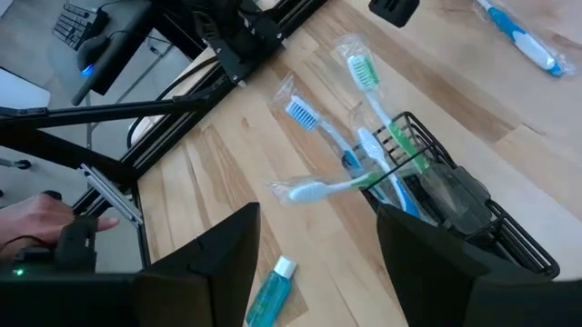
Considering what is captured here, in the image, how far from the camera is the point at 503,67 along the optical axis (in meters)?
0.327

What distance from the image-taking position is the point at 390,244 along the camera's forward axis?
93 millimetres

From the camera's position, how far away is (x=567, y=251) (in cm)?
24.7

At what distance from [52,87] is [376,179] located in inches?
173.18

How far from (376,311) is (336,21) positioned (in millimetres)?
436

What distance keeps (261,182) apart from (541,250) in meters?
0.333

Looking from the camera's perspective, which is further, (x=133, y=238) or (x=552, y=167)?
(x=133, y=238)

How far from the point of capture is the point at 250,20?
0.524m

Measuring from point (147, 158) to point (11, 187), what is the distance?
12.715 feet

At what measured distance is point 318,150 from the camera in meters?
0.413

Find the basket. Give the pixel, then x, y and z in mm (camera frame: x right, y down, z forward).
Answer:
(522, 245), at (164, 57, 207)

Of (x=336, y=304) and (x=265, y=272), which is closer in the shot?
(x=336, y=304)

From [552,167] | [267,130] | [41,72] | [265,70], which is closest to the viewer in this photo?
[552,167]

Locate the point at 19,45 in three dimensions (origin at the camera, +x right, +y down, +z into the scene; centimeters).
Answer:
(-366.9, -161.4, 394.6)

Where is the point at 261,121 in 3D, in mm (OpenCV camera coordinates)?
(-50, -74, 493)

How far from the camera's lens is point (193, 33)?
0.972 m

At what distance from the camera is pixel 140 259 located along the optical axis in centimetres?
51.4

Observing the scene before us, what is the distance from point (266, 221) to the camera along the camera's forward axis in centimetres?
41.4
